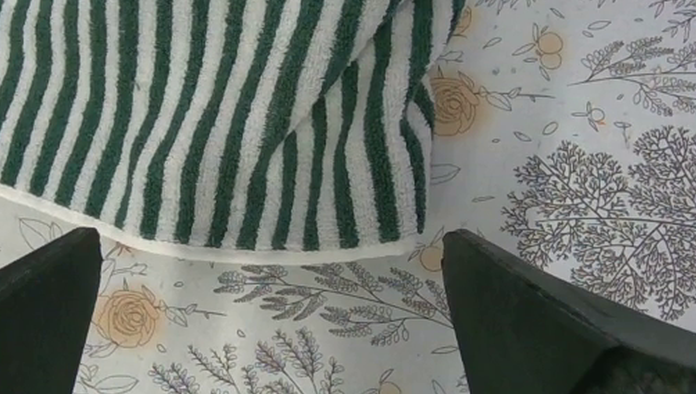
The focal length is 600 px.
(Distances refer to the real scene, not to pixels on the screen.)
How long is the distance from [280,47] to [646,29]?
6.22 inches

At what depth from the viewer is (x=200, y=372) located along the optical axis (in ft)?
0.88

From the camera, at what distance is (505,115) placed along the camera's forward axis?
0.27 metres

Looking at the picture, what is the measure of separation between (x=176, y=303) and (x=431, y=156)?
0.434ft

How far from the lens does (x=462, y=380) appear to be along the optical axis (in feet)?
0.87

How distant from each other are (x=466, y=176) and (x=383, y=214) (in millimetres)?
48

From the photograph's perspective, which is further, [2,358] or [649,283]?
[649,283]

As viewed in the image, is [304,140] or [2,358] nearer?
[2,358]

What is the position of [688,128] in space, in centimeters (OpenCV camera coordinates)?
(14.1, -2.9, 26.9)

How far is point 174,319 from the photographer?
0.882 feet

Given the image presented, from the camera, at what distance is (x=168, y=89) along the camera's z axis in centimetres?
26.8

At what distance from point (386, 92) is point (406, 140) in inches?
0.85

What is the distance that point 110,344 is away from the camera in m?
0.27

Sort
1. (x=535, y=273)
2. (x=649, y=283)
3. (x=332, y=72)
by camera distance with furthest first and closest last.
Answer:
(x=649, y=283), (x=332, y=72), (x=535, y=273)

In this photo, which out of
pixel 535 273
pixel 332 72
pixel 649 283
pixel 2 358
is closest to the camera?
pixel 2 358

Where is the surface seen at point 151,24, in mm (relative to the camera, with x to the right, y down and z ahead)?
(-90, -79, 263)

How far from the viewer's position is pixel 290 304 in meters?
0.27

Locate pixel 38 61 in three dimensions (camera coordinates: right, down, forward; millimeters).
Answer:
(-153, -67, 277)

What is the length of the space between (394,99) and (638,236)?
0.12 m

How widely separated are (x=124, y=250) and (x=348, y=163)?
0.11 metres

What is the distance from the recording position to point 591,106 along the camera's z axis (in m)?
0.27

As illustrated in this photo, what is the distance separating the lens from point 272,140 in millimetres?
254

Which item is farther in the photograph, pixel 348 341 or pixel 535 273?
pixel 348 341
